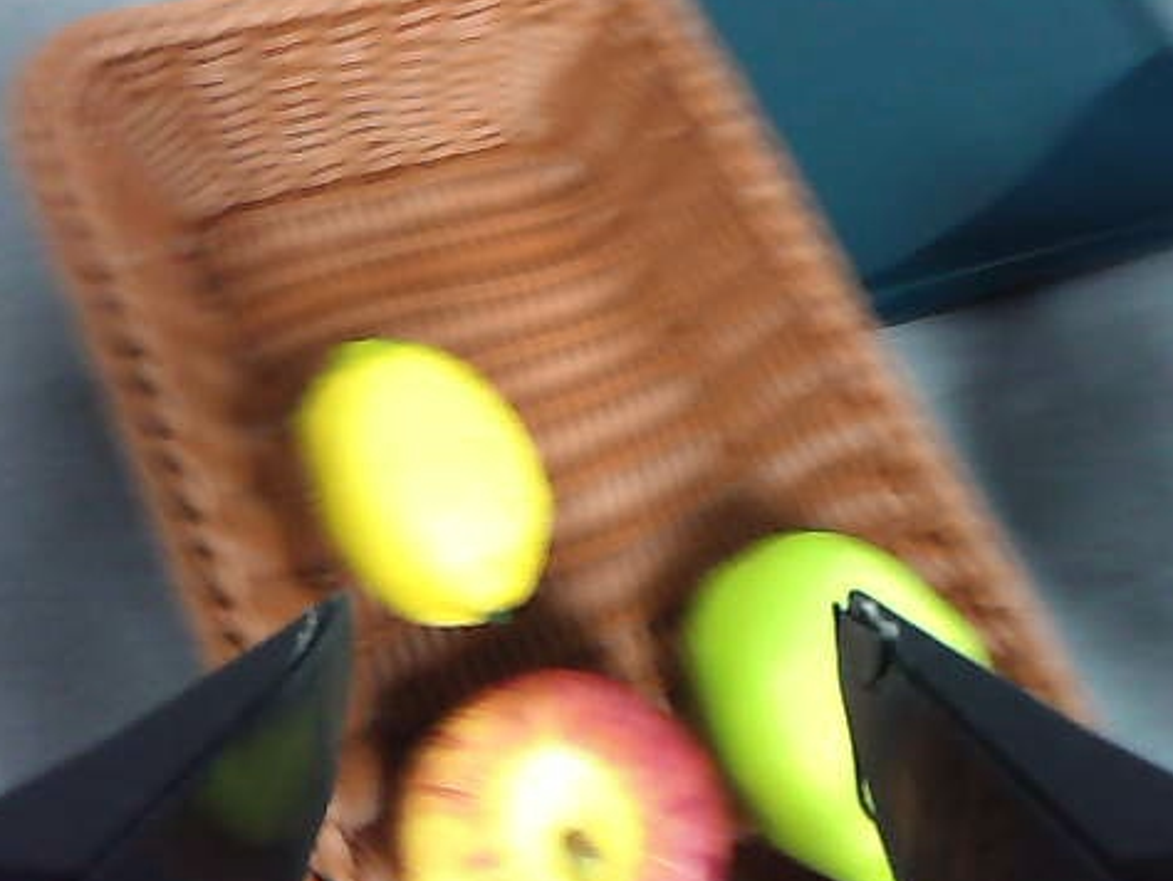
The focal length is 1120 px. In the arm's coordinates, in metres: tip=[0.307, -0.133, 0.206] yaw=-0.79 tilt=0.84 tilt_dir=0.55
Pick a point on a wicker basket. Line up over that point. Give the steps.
Wicker basket: at (506, 157)
Where the gripper would land: (462, 773)
Offset right in the picture: about 0.012 m
Offset up in the picture: about 0.205 m
Picture right, in the arm's axes = (cos(yaw), sin(yaw)) = (cos(-0.79), sin(-0.79)) = (0.704, -0.710)
Picture up, in the arm's axes = (-sin(yaw), cos(yaw)) = (0.710, 0.704)
Move = offset right * picture right + offset up * picture up = 0.012 * (0.704, -0.710) + 0.205 * (0.710, 0.704) = (0.154, 0.136) m
Goal = tip + move = (0.307, -0.133) + (0.154, 0.136) = (0.461, 0.003) m
Length of the move = sqrt(0.154^2 + 0.136^2) = 0.205 m
Lined up before the move (within 0.02 m)? 0.205 >= 0.02, so no
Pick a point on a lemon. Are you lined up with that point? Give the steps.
Lemon: at (421, 464)
Where the gripper would land: (462, 773)
Offset right in the picture: about -0.013 m
Offset up in the picture: about 0.071 m
Picture right, in the arm's axes = (cos(yaw), sin(yaw)) = (cos(-0.79), sin(-0.79)) = (0.704, -0.710)
Picture up, in the arm's axes = (-sin(yaw), cos(yaw)) = (0.710, 0.704)
Move = offset right * picture right + offset up * picture up = -0.013 * (0.704, -0.710) + 0.071 * (0.710, 0.704) = (0.041, 0.059) m
Goal = tip + move = (0.307, -0.133) + (0.041, 0.059) = (0.348, -0.074) m
Length of the move = sqrt(0.041^2 + 0.059^2) = 0.072 m
Lined up (within 0.02 m)? 0.072 >= 0.02, so no
